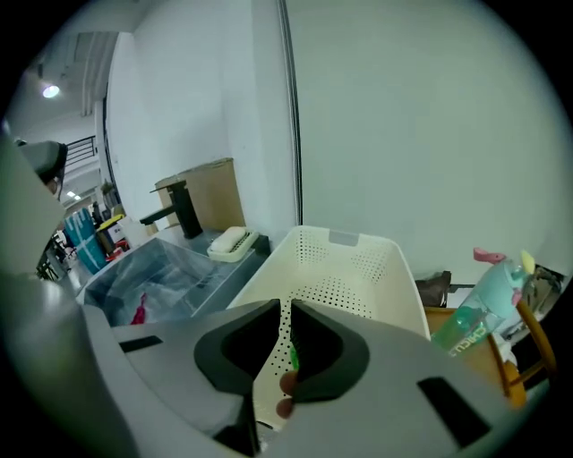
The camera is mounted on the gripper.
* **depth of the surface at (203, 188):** 381 millimeters
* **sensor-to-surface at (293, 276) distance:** 355 millimeters
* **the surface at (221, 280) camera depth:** 220 millimeters
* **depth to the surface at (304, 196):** 505 millimeters
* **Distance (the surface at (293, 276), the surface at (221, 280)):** 194 millimeters
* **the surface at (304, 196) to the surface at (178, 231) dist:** 505 millimeters
